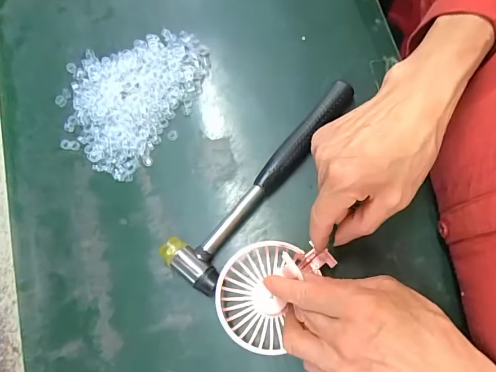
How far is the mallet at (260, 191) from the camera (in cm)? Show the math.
Endpoints: (338, 81), (189, 284)
True size ≈ 23.5 cm
Size in the image = sqrt((338 - 189)^2 + (284 - 81)^2) = 252 px
Focal length ≈ 380 px
Distance = focal length * true size / size in the image = 380 * 23.5 / 252 = 35.4 cm
